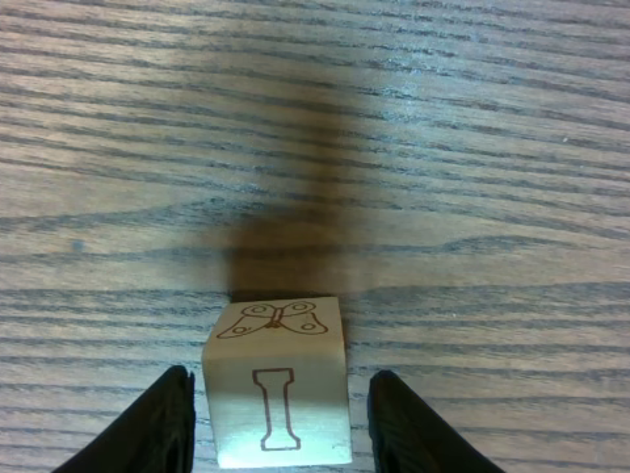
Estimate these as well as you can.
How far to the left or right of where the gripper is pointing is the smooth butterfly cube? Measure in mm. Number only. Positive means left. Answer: 3
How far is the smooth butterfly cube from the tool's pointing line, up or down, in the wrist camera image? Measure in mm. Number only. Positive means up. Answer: 13
